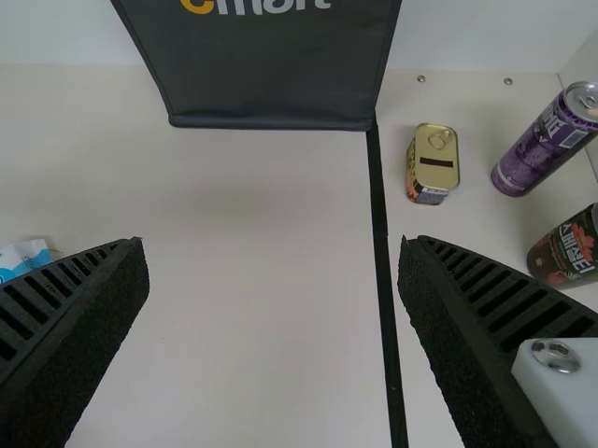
**Question:** Along the viewing direction, how far away is the spot at x=443, y=59?
A: 0.12 meters B: 0.27 meters C: 0.58 meters
**Answer:** C: 0.58 meters

**Question:** Estimate how far the dark can located at x=567, y=251 lies from the spot at x=338, y=229 in the physical scene.
A: 0.12 meters B: 0.25 meters C: 0.17 meters
**Answer:** B: 0.25 meters

**Question:** What depth does the camera see the dark can located at x=567, y=251 at?
A: 0.73 meters B: 0.38 meters C: 2.64 meters D: 1.39 meters
**Answer:** B: 0.38 meters

